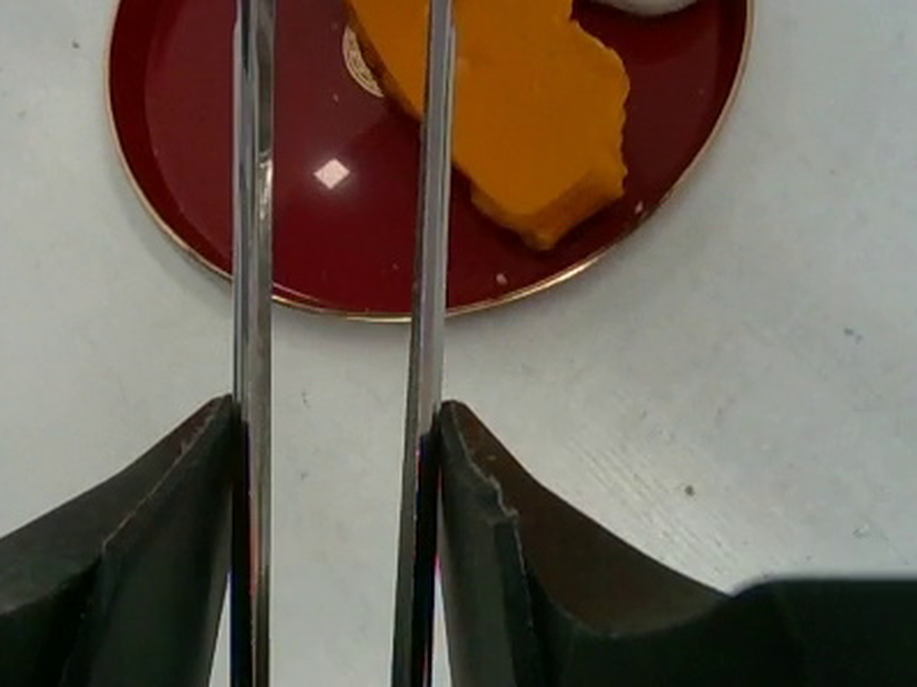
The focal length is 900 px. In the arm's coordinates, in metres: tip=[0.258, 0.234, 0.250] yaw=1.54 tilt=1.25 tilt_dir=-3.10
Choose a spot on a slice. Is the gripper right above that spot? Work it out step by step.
Slice: at (513, 58)
Spot straight below the gripper: (474, 561)
Gap right in the image ≈ 0.027 m
Gap up in the image ≈ 0.188 m
Image right, in the arm's axes = (cos(yaw), sin(yaw)) = (cos(1.54), sin(1.54)) = (0.031, 1.000)
Image up, in the arm's axes = (-sin(yaw), cos(yaw)) = (-1.000, 0.031)
Move = gap right × image right + gap up × image up = 0.027 × (0.031, 1.000) + 0.188 × (-1.000, 0.031) = (-0.187, 0.033) m
Target = tip + move = (0.258, 0.234) + (-0.187, 0.033) = (0.071, 0.267) m
Length of the move = √((-0.187)² + 0.033²) = 0.190 m
Lined up (within 0.02 m)? 0.190 ≥ 0.02, so no
